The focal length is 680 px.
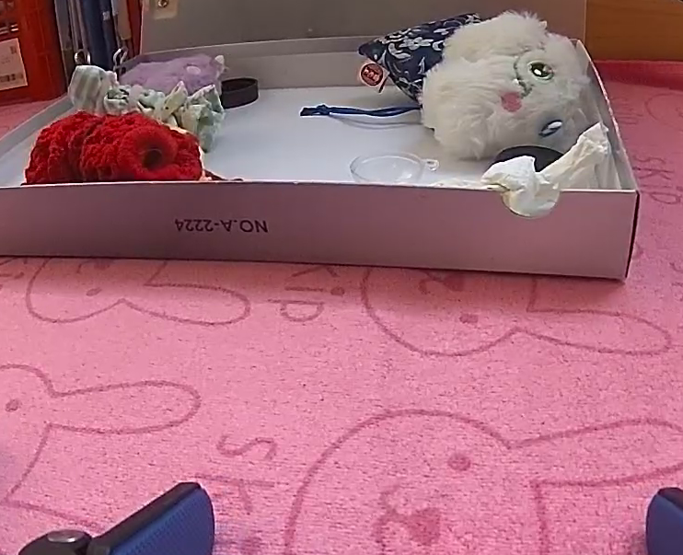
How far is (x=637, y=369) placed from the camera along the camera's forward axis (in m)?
0.188

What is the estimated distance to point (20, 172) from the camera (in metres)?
0.331

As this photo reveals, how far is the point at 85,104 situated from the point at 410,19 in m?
0.214

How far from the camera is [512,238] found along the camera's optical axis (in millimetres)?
225

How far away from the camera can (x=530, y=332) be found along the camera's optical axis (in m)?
0.208

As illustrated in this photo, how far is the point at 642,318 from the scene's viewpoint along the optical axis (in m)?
0.209

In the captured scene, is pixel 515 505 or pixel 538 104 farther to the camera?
pixel 538 104

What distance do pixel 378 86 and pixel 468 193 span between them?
0.613ft

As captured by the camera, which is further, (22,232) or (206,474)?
(22,232)

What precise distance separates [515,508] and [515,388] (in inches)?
1.71

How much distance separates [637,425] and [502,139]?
164mm

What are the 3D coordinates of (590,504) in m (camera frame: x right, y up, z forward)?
(0.059, -0.054, 0.150)

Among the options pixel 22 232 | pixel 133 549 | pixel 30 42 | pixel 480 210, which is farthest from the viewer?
pixel 30 42

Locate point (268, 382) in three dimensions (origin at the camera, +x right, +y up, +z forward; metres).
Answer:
(-0.022, -0.030, 0.198)

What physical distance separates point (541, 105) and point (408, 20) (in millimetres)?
166

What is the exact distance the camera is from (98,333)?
22.7cm

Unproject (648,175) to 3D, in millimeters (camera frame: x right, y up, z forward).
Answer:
(144, 51, 301)

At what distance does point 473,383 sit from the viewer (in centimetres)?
19.1

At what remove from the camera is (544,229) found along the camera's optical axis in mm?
220

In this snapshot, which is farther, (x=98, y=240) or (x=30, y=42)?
(x=30, y=42)

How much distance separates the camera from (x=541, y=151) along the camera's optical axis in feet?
0.956

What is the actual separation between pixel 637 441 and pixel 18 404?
0.606 feet

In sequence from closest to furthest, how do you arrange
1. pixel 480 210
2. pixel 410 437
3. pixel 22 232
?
pixel 410 437, pixel 480 210, pixel 22 232
